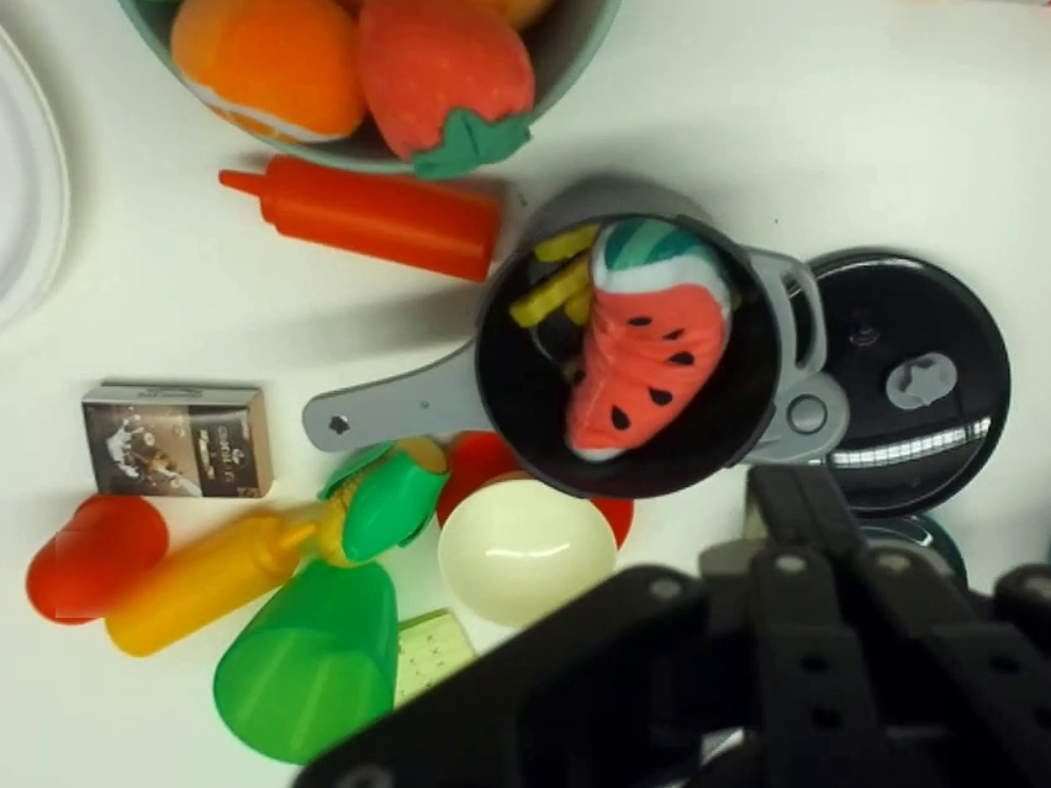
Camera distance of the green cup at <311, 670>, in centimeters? 44.4 centimeters
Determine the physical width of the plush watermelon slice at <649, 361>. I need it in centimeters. 5.5 centimeters
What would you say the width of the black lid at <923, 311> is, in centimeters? 7.6 centimeters
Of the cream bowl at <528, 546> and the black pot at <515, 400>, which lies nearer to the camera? the black pot
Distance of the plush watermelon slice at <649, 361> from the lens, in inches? 13.8 inches
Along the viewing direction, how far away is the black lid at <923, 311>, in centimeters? 39.7 centimeters
